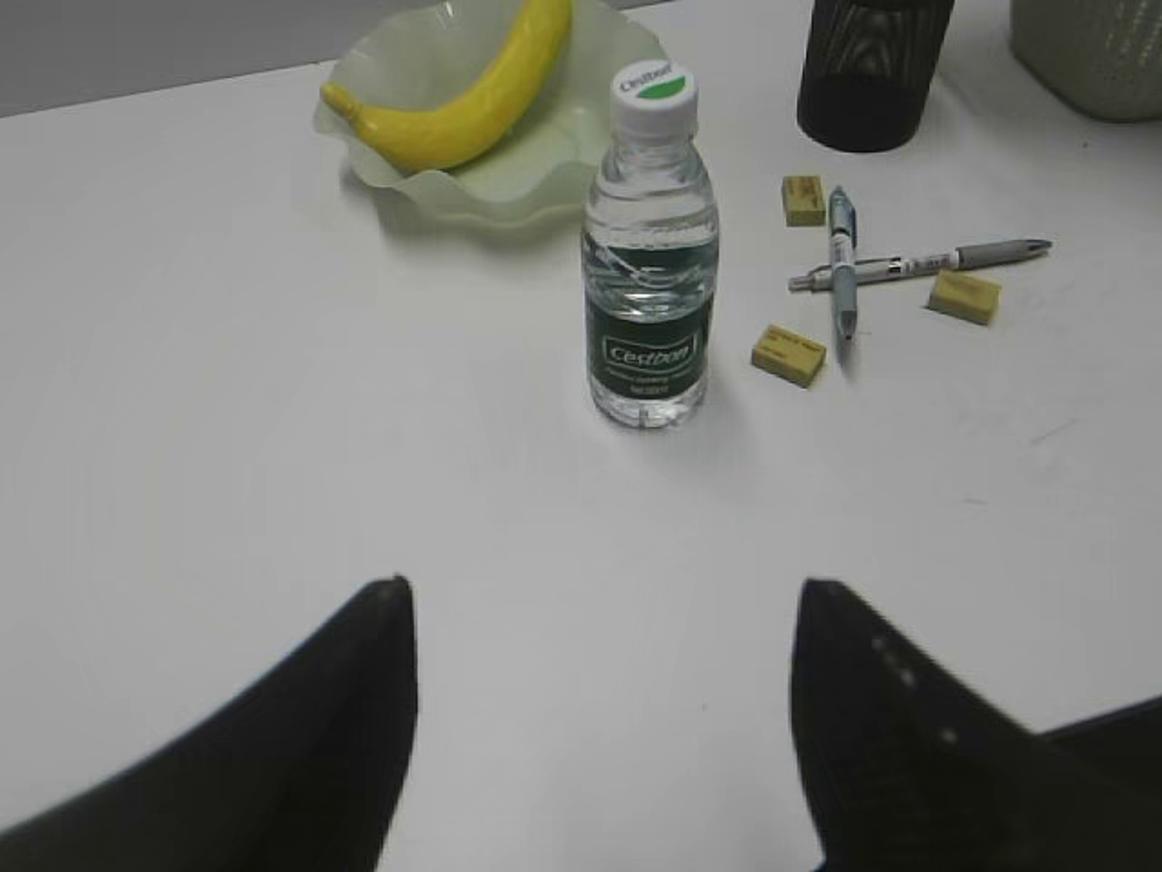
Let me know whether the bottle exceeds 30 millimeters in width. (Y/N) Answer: Y.
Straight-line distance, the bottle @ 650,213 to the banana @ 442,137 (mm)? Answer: Around 248 millimeters.
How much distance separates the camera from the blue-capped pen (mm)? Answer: Around 506 millimeters.
